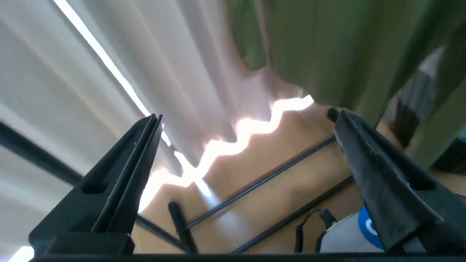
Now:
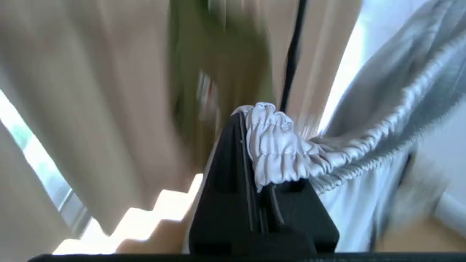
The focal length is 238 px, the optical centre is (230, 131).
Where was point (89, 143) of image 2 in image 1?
[166, 57]
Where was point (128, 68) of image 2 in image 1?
out of view
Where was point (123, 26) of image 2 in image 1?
out of view
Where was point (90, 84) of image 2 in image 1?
out of view
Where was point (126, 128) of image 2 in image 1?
[203, 31]
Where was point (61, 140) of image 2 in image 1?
[136, 55]
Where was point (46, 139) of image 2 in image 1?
[121, 53]
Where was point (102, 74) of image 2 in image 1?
out of view
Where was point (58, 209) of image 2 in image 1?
hidden
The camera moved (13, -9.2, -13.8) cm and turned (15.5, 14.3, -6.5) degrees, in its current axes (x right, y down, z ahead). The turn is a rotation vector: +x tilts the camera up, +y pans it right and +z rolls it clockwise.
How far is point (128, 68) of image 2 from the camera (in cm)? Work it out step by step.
In image 1: out of view, so can't triangulate
Estimated depth ≈ 66.7 cm
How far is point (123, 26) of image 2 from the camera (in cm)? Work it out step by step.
In image 1: out of view, so can't triangulate
Estimated depth ≈ 60.0 cm
